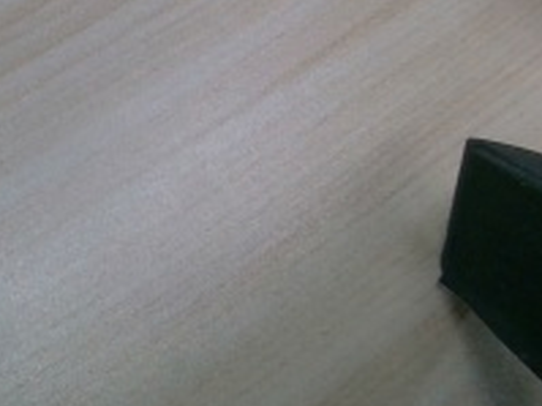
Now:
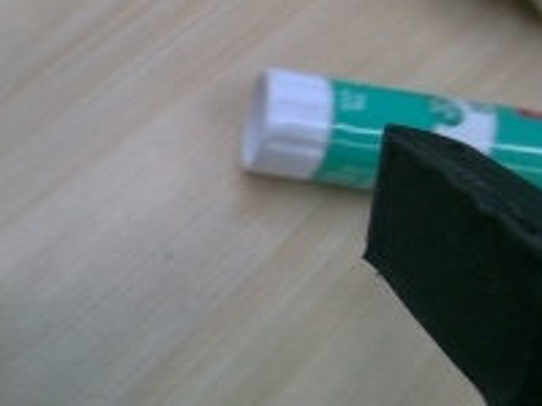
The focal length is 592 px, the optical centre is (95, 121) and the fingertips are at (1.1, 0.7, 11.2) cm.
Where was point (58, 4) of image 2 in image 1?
out of view
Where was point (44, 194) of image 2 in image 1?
[320, 55]
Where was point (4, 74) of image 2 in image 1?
out of view
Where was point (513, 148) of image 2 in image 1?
out of view
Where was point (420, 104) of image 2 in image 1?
out of view
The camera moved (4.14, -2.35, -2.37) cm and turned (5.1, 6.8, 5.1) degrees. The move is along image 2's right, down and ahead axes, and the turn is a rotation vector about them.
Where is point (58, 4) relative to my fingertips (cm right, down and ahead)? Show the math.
Same point in image 1: out of view, so can't triangulate
Depth by eye ≈ 17.8 cm
Right of the camera = (x − centre x) × depth ÷ focal length = (58 − 95) × 17.8 ÷ 592 = -1.1 cm
Down from the camera = (y − centre y) × depth ÷ focal length = (4 − 121) × 17.8 ÷ 592 = -3.5 cm
Offset = (right, down, depth) − fingertips = (-1.1, -3.5, 17.8) − (1.1, 0.7, 11.2) = (-2.2, -4.2, 6.6) cm
Between the fingers? no
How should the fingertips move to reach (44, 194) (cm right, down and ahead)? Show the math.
Same point in image 1: (320, 55)
Lens distortion: small
With the camera's turn undone = (320, 55) rotated by (-5.1, -6.8, -5.1) degrees = (237, 94)
Parallax in x = 237 − 44 = 193 px
Pixels from centre = 237 − 95 = 142 px
Depth = (focal length × move right − pixels from centre × move ahead) ÷ parallax = (592 × 4.14 − 142 × (-2.37)) ÷ 193 = (2450.88 − (-336.54)) ÷ 193 = 2787.42 ÷ 193 = 14.4 cm
Right of the camera = (x − centre x) × depth ÷ focal length = (44 − 95) × 14.4 ÷ 592 = -1.2 cm
Down from the camera = (y − centre y) × depth ÷ focal length = (194 − 121) × 14.4 ÷ 592 = 1.8 cm
Offset = (right, down, depth) − fingertips = (-1.2, 1.8, 14.4) − (1.1, 0.7, 11.2) = (-2.3, 1.1, 3.2) cm
Between the fingers? no
